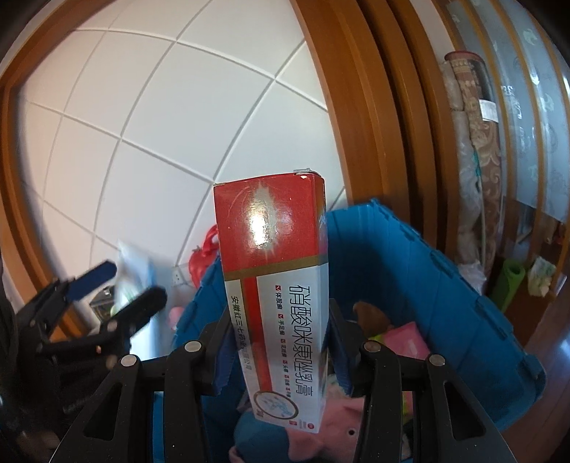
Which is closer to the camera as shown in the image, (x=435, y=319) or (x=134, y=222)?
(x=435, y=319)

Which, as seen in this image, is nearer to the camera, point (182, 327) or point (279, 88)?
point (182, 327)

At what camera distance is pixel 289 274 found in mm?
81

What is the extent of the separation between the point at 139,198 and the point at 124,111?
1.151 ft

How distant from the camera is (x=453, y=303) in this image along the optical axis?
22.0 cm

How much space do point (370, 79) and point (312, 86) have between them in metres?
0.211

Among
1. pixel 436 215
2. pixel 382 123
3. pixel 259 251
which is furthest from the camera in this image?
pixel 436 215

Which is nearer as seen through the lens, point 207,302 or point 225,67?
point 207,302

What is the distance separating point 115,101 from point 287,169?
2.415 feet

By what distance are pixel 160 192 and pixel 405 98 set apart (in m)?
0.899

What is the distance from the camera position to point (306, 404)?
0.088 metres

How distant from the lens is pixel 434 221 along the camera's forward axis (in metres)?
0.726

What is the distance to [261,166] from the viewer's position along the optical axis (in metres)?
0.737

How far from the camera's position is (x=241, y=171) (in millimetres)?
735

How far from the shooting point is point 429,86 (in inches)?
21.58

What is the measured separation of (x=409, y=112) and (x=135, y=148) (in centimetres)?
94.9

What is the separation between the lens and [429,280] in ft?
0.939

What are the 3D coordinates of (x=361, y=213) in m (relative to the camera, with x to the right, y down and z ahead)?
(0.202, -0.050, 0.571)

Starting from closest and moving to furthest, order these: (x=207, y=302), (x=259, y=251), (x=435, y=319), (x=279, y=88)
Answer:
(x=259, y=251)
(x=435, y=319)
(x=207, y=302)
(x=279, y=88)

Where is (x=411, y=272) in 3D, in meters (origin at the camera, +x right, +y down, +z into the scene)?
(0.225, 0.070, 0.350)

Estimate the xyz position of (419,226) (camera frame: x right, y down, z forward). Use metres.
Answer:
(0.507, -0.025, 0.736)

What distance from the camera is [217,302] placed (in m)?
0.387

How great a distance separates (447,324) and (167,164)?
86.1 cm
